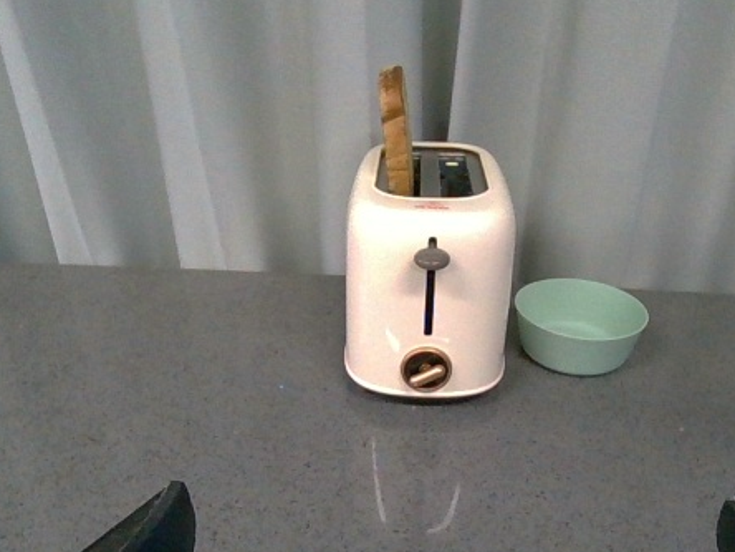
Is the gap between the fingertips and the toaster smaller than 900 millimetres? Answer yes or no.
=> yes
